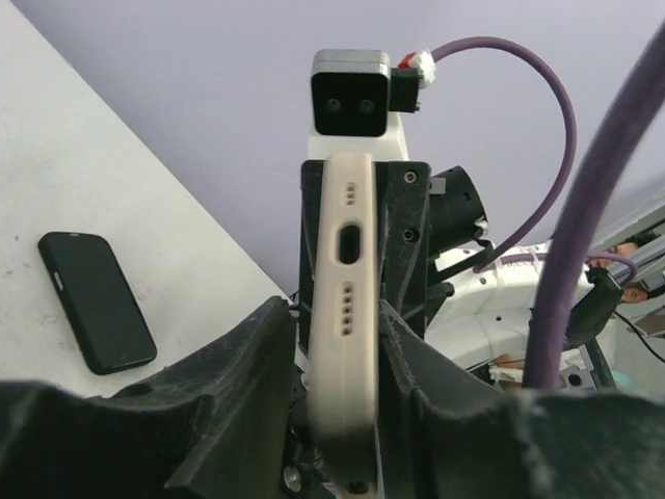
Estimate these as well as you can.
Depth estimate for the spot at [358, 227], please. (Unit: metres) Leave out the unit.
0.116

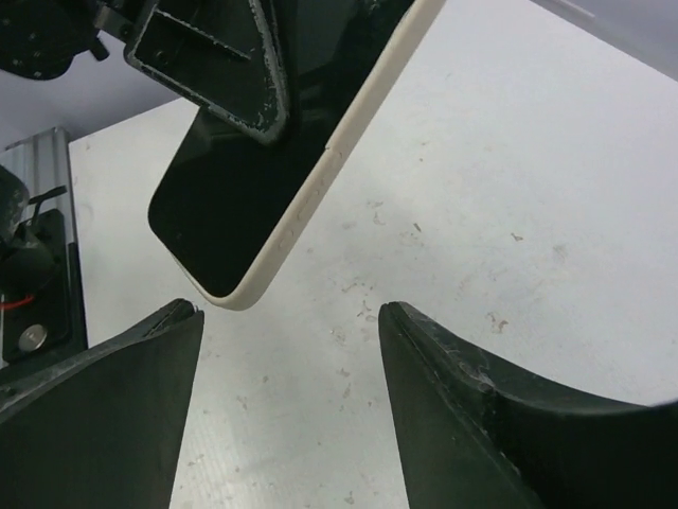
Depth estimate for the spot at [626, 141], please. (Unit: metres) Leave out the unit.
0.507

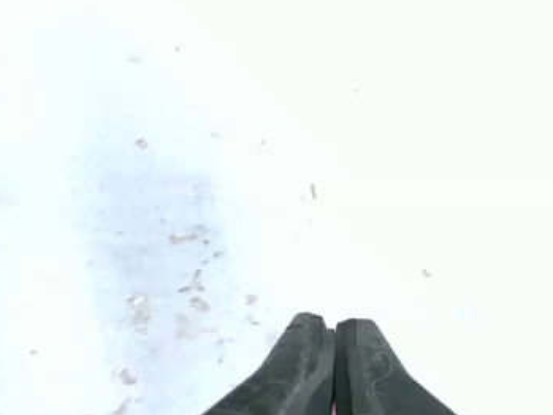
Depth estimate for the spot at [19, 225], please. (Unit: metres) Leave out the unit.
0.356

